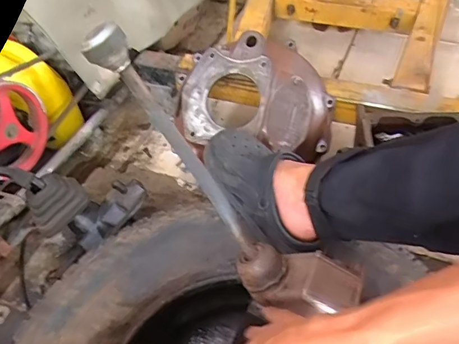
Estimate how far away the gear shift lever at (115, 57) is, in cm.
47.0
